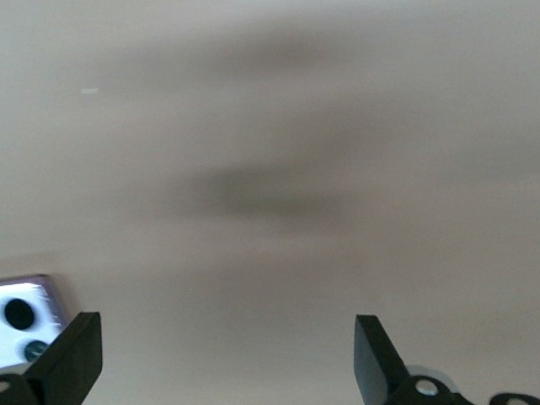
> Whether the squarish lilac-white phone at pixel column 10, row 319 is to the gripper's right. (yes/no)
No.
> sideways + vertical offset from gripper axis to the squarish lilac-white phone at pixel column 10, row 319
Left 18.1 centimeters / down 7.5 centimeters.
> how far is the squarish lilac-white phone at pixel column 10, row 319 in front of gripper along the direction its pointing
About 16.1 centimeters.
